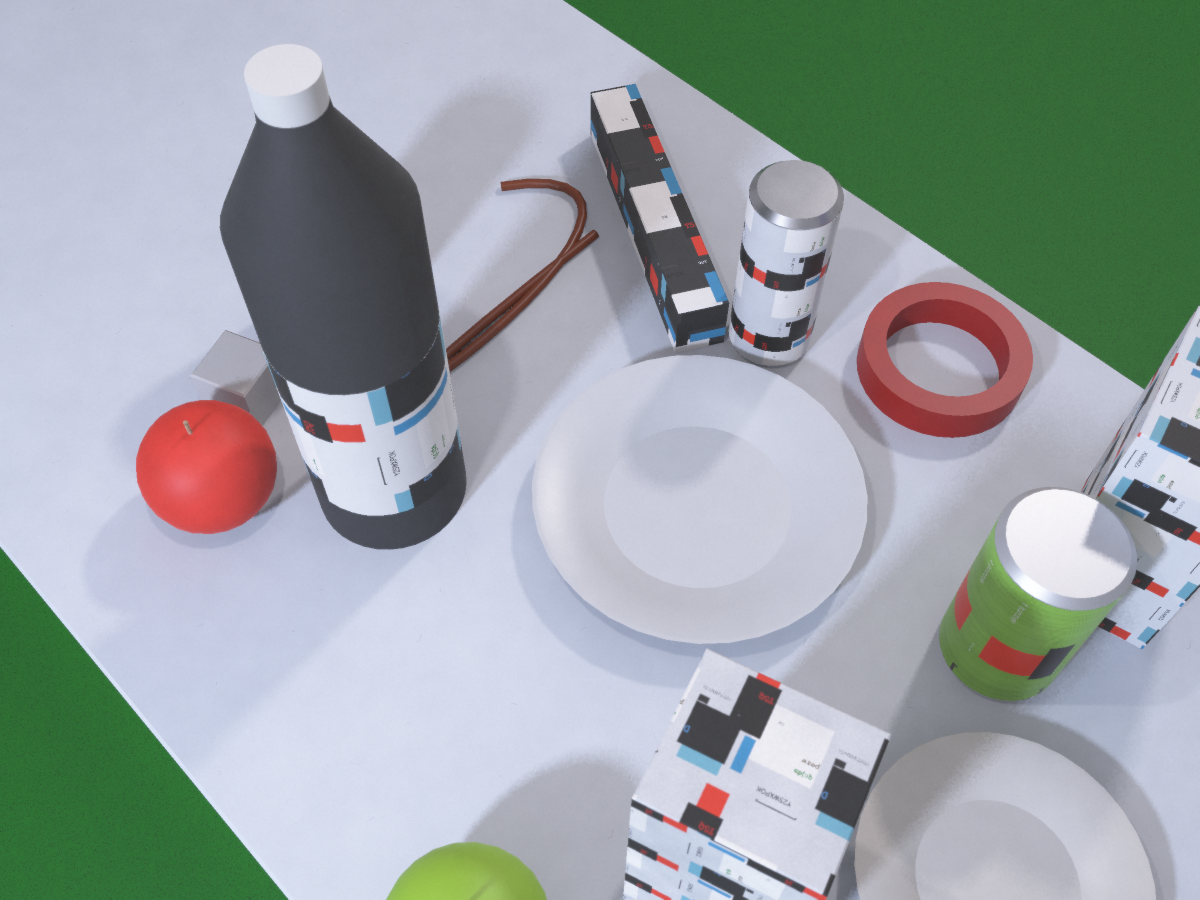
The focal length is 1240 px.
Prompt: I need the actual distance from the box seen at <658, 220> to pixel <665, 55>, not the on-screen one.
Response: 61.7 in.

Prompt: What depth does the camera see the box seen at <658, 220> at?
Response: 31.5 in.

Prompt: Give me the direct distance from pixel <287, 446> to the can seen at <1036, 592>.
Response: 17.3 in.

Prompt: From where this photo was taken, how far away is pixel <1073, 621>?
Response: 22.8 in.

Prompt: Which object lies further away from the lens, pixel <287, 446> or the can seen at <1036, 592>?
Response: Pixel <287, 446>.

